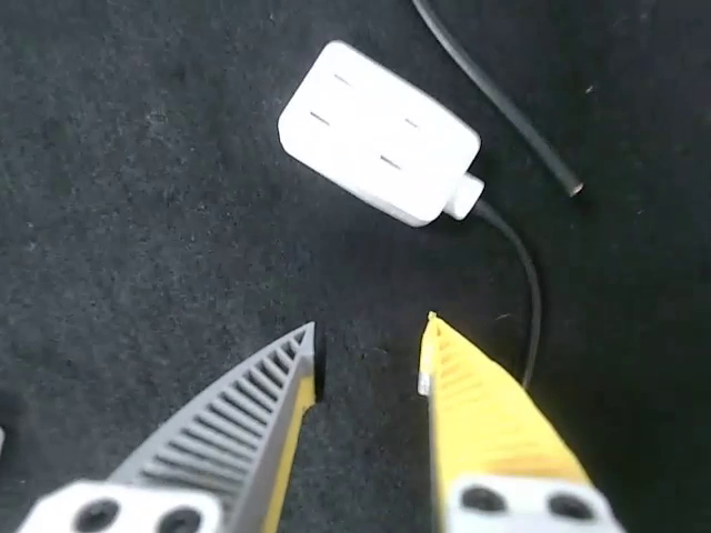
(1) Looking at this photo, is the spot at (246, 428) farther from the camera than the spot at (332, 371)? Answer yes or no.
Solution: No
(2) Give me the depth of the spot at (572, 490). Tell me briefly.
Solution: The depth at the spot at (572, 490) is 0.074m.
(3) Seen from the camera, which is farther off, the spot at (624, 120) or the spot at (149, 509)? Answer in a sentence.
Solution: Seen from the camera, of the spot at (624, 120) and the spot at (149, 509) the further one is the spot at (624, 120).
